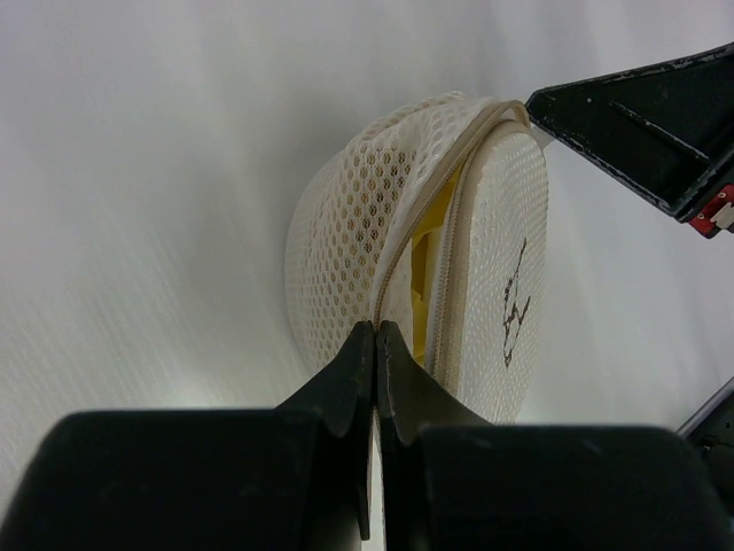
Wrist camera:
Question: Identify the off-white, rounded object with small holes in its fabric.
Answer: It is a mesh bag with a zipper.

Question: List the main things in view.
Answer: white mesh bag, yellow item inside it, black gripper fingers, black tool at the right, pale surface

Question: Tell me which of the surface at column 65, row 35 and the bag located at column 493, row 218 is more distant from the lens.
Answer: the surface at column 65, row 35

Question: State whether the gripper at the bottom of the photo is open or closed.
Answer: The gripper is closed, with its fingertips together.

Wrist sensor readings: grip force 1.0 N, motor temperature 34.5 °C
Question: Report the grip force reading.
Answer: The grip force is 1.0 N.

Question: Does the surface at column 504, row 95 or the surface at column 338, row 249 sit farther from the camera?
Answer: the surface at column 504, row 95

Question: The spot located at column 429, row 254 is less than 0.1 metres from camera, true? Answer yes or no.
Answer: no

